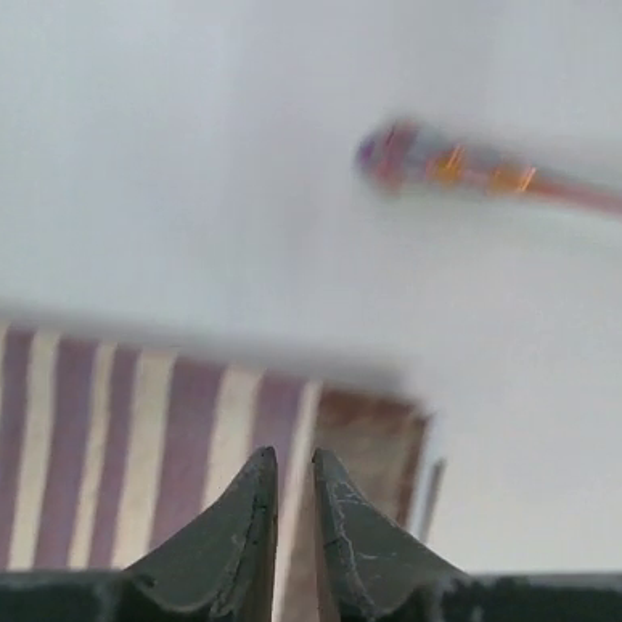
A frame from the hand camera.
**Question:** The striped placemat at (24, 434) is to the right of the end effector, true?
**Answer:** no

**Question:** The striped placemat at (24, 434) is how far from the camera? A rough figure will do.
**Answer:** about 8 in

